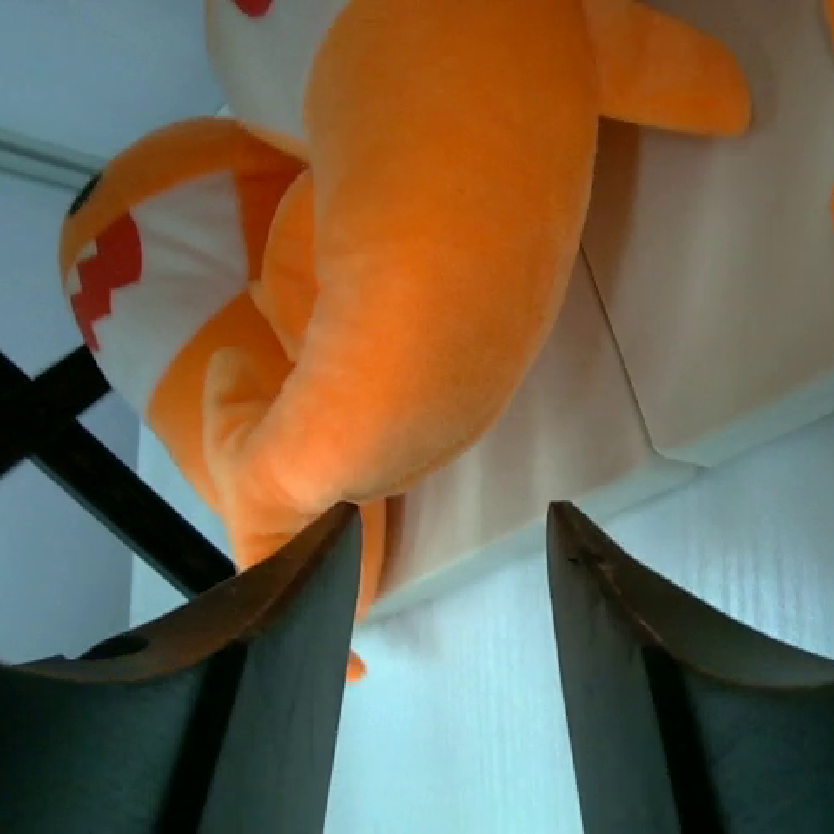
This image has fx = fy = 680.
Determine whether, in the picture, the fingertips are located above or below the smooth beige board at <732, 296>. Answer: below
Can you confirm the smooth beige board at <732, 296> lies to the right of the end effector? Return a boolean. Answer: true
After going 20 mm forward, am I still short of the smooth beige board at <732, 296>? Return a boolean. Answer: true
